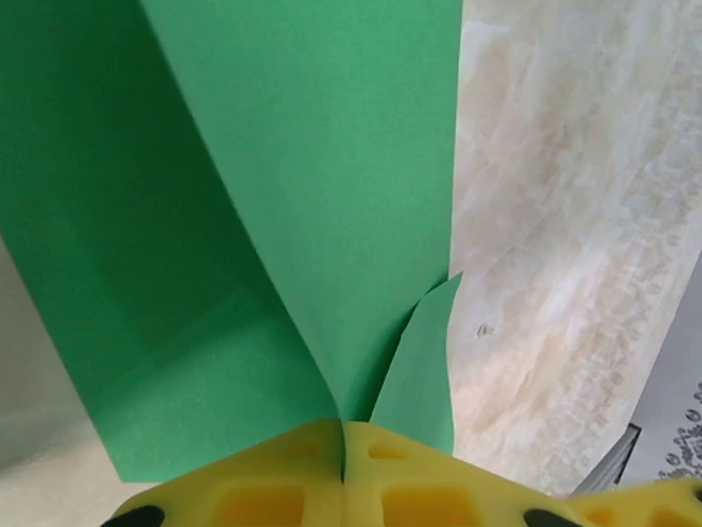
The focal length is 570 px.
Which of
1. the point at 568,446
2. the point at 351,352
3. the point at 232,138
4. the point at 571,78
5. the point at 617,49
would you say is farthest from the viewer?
the point at 568,446

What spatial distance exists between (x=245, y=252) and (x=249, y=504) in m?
0.042

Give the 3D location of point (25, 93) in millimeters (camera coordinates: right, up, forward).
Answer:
(-38, 20, 65)

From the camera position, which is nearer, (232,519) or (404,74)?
(232,519)

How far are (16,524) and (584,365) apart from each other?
0.317 meters

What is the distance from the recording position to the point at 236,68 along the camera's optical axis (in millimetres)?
85

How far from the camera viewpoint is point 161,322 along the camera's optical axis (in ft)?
0.303

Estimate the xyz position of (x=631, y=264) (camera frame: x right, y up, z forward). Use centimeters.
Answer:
(16.5, 0.0, 33.7)

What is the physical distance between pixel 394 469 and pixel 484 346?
140 mm

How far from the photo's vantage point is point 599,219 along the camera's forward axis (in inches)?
10.10

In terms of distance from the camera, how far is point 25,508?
0.089 metres

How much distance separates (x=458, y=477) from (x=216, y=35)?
6.8 cm

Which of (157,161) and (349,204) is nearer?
(157,161)

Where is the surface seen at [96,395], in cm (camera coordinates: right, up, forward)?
(-4.0, -2.1, 9.0)

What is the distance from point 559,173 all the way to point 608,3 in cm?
5.6

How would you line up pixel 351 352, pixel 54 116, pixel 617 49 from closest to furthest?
1. pixel 54 116
2. pixel 351 352
3. pixel 617 49

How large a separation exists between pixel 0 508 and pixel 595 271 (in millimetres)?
263

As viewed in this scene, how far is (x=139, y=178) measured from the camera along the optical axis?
0.261 ft

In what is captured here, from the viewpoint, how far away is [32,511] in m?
0.090

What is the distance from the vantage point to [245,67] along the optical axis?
86mm

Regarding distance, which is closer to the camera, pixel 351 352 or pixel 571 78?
pixel 351 352

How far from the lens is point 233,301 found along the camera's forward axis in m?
0.102

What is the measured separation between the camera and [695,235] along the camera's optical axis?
1.557 ft
